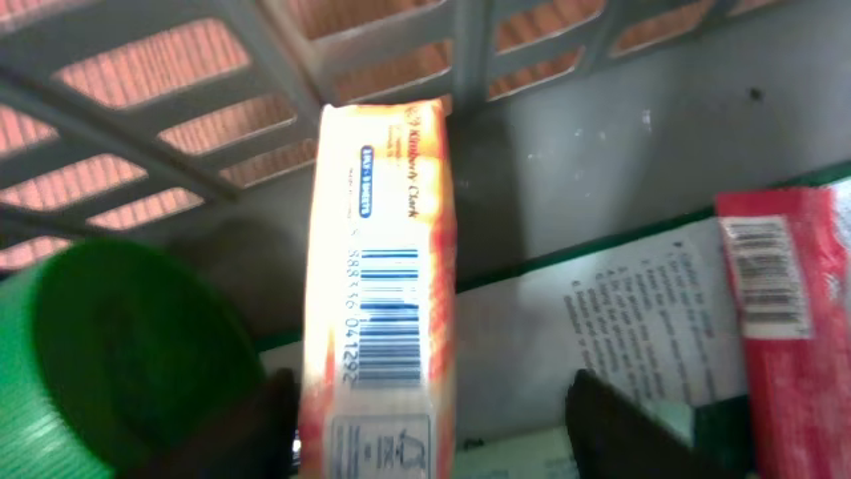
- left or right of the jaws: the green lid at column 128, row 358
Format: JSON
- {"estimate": "left"}
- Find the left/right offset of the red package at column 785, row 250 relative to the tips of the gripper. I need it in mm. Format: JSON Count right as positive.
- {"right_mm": 97}
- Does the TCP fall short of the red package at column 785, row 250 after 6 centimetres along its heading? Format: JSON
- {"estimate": false}
